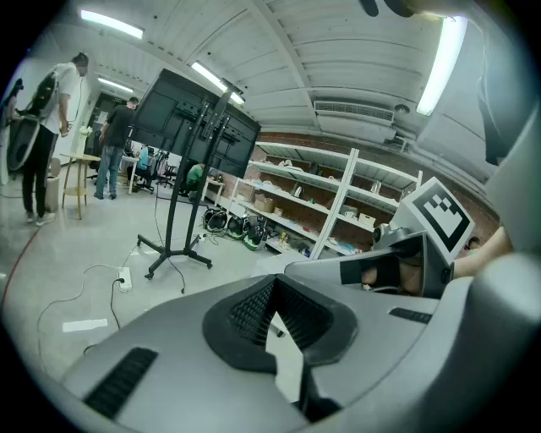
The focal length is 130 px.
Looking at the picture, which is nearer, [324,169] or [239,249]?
[239,249]

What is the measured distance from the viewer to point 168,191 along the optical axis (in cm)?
326.9

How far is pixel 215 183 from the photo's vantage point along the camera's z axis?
11.239 ft

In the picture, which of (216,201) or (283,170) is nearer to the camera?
(283,170)

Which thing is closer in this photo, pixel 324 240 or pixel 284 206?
pixel 324 240

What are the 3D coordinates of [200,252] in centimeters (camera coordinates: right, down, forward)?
(-90.1, 47.9, 141.2)

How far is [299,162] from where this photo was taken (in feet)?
8.579

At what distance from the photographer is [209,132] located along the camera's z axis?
3.092 feet

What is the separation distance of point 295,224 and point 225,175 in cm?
287.2

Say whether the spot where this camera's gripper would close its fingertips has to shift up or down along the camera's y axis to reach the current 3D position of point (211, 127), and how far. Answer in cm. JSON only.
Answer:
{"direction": "up", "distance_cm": 81.8}

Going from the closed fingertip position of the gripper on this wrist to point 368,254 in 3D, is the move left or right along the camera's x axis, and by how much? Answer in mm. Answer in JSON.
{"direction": "right", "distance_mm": 70}

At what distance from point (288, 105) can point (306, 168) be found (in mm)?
1468

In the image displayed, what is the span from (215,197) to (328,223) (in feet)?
11.167

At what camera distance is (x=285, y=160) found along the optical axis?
281.2 centimetres

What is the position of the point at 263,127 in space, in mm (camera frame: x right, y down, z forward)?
(-304, -2469, 3234)

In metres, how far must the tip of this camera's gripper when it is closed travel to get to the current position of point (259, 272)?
0.919

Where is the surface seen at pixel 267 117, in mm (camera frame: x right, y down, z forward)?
(-173, -2601, 2957)

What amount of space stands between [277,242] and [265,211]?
58.9 cm

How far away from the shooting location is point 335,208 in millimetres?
1674

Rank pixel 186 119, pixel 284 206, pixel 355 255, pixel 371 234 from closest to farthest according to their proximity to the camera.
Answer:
pixel 355 255, pixel 186 119, pixel 371 234, pixel 284 206

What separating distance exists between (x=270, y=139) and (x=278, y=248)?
106.91 inches

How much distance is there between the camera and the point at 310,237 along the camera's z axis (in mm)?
1843

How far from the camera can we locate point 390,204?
1373mm

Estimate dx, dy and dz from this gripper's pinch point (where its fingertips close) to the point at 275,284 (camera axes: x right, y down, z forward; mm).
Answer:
(-6, 6, -11)

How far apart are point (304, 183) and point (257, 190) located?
122.9cm

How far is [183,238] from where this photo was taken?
1499 millimetres

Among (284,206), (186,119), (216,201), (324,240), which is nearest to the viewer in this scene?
(186,119)
